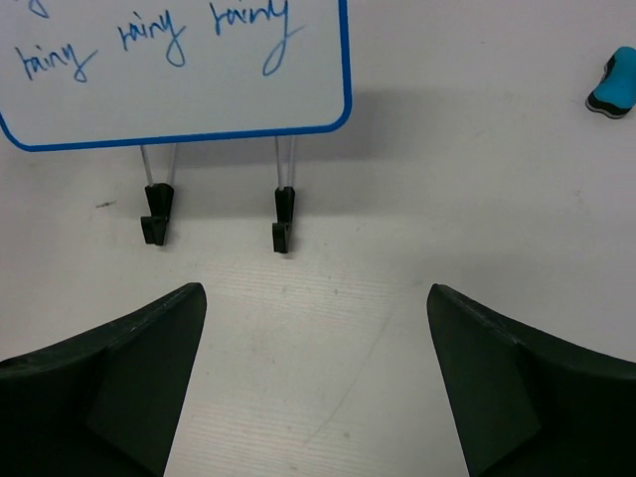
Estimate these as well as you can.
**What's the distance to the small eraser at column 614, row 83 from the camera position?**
38.3cm.

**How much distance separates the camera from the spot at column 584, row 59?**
41.9cm.

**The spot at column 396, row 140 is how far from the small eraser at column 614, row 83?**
21.8cm.

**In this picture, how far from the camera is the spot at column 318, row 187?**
42.8cm.

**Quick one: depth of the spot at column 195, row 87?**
29.9cm.

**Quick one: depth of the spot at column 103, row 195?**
47.2cm.

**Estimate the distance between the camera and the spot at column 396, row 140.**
42.8cm.

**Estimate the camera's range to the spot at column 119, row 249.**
44.6cm.

